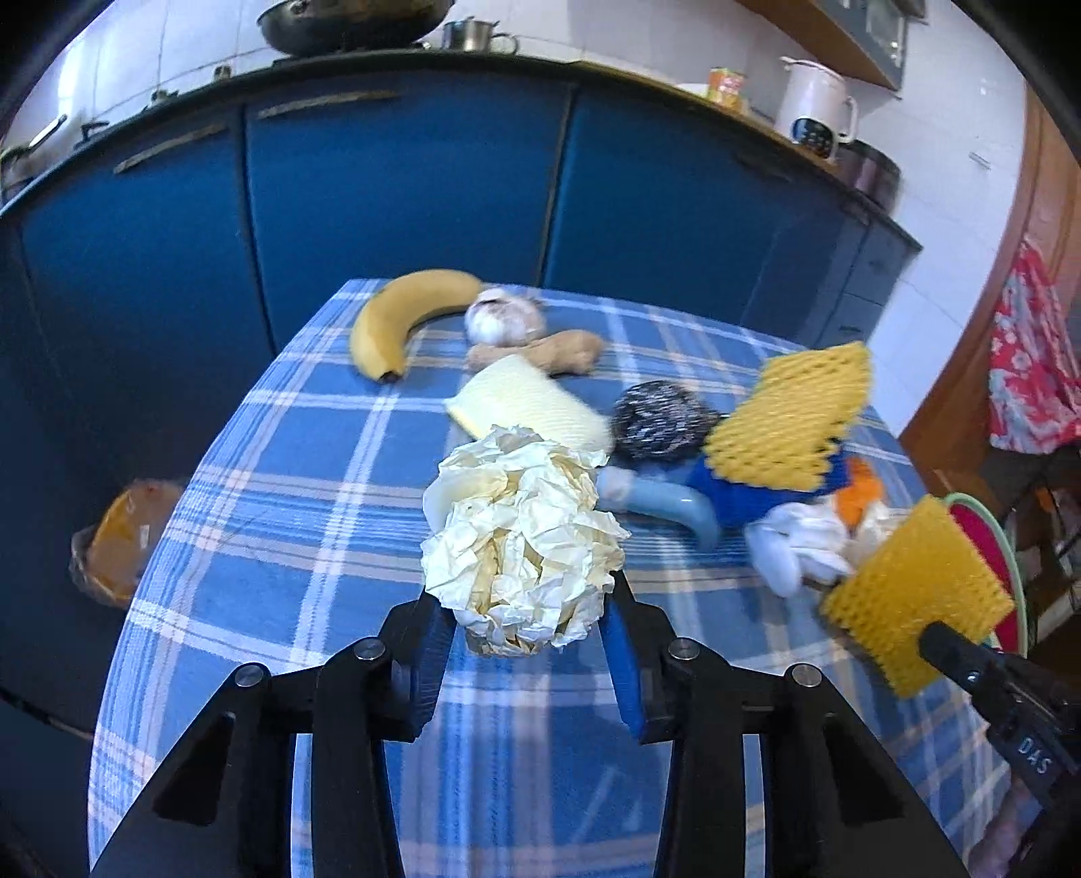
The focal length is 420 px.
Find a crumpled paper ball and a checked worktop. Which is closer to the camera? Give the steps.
Crumpled paper ball: pixel (521, 540), depth ≈ 9.4 cm
Checked worktop: pixel (271, 540), depth ≈ 16.0 cm
Compare the depths: 9.4 < 16.0
Closer: crumpled paper ball
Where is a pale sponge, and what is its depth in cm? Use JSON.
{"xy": [533, 402], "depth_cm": 20.7}
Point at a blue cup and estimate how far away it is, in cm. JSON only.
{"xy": [717, 496], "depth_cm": 17.7}
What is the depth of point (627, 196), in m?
0.486
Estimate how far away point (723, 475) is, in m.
0.160
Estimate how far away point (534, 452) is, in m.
0.116
